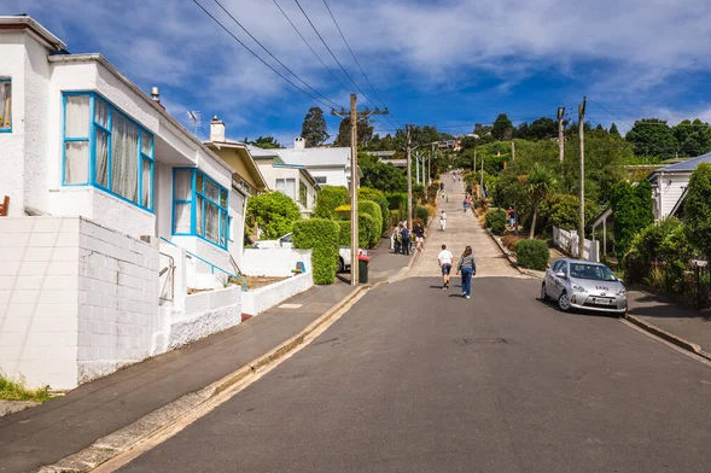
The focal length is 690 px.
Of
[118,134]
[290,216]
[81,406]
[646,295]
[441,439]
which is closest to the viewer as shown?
[441,439]

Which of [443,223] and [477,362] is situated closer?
[477,362]

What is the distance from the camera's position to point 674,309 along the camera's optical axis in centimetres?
1832

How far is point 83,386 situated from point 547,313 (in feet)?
40.6

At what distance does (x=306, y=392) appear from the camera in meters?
9.37

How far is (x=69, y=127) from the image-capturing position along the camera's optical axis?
12210 millimetres

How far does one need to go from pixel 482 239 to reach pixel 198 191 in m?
34.3

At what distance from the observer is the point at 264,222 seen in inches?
1252

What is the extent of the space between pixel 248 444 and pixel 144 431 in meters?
1.53

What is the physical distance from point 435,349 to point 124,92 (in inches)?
303

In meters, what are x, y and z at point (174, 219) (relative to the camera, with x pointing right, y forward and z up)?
(-4.96, 18.82, 0.48)

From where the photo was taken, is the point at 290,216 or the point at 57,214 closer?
the point at 57,214

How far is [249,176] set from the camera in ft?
112

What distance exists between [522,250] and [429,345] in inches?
895

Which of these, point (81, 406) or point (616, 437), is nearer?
point (616, 437)

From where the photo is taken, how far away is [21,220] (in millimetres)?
9332

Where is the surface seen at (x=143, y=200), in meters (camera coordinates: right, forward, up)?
(-4.52, 14.61, 0.76)

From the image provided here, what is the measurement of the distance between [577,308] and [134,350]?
1196 cm

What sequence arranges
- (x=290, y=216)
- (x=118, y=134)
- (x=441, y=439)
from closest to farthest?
(x=441, y=439) < (x=118, y=134) < (x=290, y=216)

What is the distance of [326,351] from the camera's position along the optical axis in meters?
12.9

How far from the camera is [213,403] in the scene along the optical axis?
30.3 ft

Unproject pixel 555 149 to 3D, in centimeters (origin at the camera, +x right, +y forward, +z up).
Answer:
(1663, 5712, 726)

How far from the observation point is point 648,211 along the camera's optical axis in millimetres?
31342
